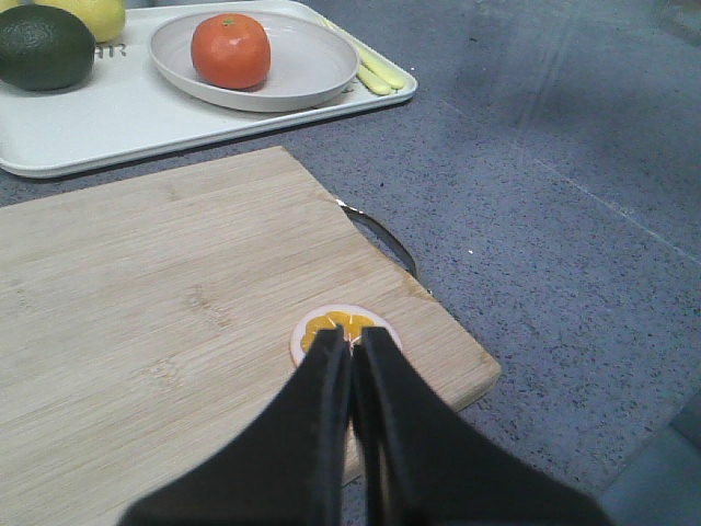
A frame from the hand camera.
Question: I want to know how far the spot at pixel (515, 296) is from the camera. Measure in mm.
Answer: 349mm

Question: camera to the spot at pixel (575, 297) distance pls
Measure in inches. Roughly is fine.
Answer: 14in

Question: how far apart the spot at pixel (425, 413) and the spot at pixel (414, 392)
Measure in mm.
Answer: 8mm

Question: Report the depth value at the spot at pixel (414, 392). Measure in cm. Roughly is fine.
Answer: 9cm

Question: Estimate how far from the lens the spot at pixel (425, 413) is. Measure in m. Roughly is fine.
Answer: 0.08m

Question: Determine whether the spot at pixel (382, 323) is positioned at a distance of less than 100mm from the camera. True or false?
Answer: false

